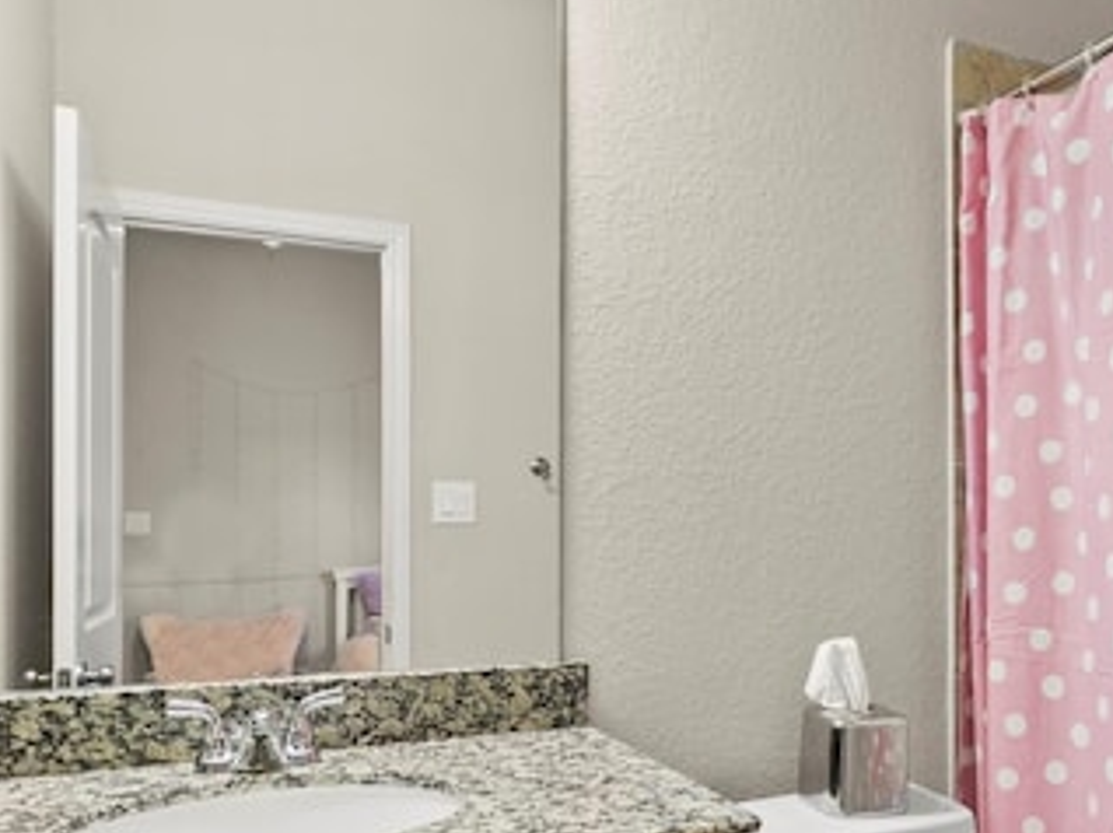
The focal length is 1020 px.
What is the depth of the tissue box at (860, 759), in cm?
164.2
